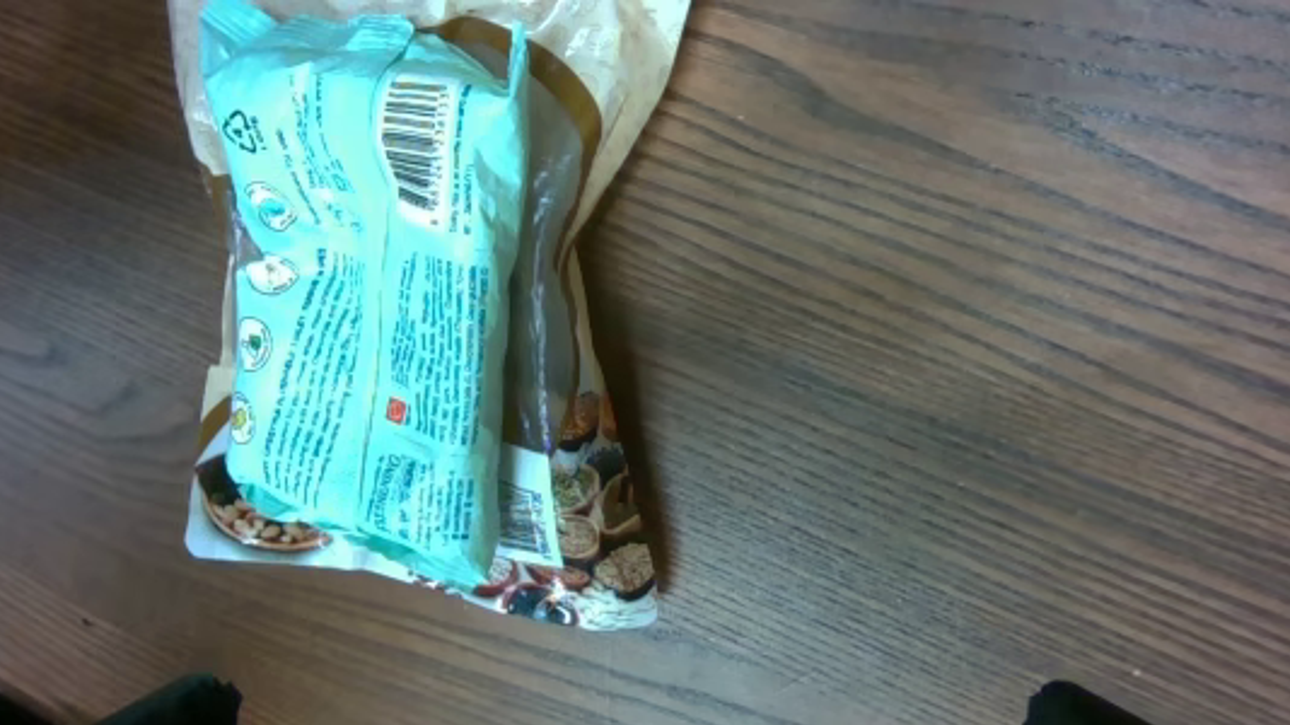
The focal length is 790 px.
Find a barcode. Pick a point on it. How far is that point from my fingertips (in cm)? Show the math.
Where the fingertips would meet: at (648, 719), depth ≈ 9.5 cm
Barcode: at (419, 105), depth ≈ 15.1 cm
Forward = object depth - fingertip depth = 15.1 - 9.5 = 5.6 cm
Right of the fingertips ≈ -4.4 cm
Down from the fingertips ≈ -9.8 cm
Distance = sqrt(forward^2 + right^2 + down^2) = sqrt(5.6^2 + (-4.4)^2 + (-9.8)^2) = 12.1 cm
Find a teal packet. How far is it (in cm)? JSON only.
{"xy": [375, 129], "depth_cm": 15.5}
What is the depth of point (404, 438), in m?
0.178
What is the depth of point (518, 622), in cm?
26.0
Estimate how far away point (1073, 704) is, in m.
0.086
